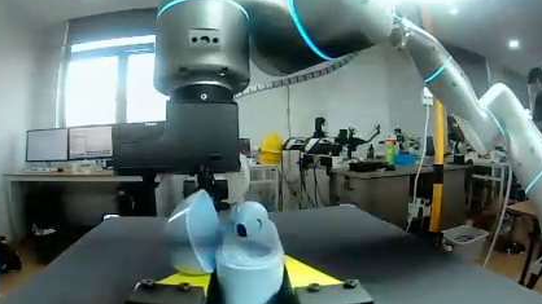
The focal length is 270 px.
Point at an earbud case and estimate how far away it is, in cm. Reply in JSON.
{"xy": [248, 264], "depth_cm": 9.1}
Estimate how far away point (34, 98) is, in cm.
236.5
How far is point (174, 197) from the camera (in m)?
2.630
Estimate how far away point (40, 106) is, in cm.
242.4
